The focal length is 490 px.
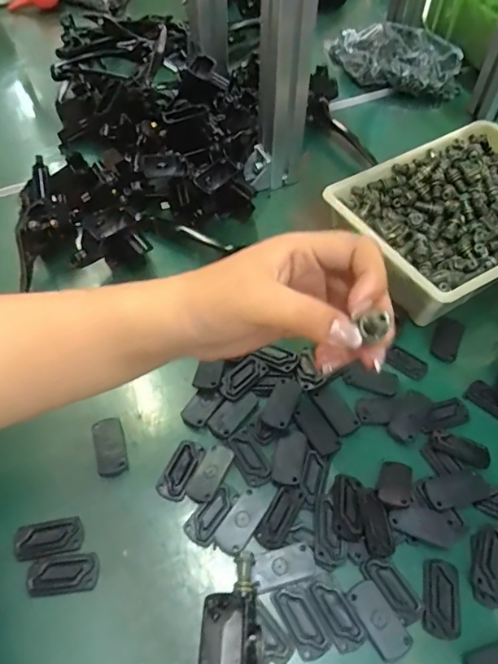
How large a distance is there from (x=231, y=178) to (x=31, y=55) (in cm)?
56.8

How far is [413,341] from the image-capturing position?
1.565 feet

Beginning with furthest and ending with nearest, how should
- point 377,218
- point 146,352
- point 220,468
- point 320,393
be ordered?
point 377,218, point 320,393, point 220,468, point 146,352

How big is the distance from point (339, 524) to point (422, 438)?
0.110 m

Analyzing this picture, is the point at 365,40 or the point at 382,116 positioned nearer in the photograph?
the point at 365,40

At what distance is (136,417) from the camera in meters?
0.423

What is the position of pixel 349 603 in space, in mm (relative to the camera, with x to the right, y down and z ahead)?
(70, 188, 339)

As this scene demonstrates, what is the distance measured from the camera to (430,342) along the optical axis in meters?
0.478

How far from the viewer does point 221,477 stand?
0.389 m

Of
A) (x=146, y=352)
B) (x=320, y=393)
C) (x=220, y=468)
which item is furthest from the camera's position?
(x=320, y=393)

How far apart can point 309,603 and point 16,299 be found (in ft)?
0.916

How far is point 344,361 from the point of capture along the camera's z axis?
0.275 metres

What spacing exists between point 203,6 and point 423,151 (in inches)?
13.62

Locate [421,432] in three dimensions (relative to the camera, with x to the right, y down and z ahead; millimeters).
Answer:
(146, 85, 415)

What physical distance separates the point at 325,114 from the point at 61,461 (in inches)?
21.29

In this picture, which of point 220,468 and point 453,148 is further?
point 453,148

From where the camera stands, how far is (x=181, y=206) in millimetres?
543

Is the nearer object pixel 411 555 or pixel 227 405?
pixel 411 555

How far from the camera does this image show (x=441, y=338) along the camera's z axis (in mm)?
472

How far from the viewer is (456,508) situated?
0.373 meters

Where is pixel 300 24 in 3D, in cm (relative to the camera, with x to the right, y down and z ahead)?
(5.0, -29.6, 47.1)

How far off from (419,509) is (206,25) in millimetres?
631

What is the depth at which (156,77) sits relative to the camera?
2.277ft
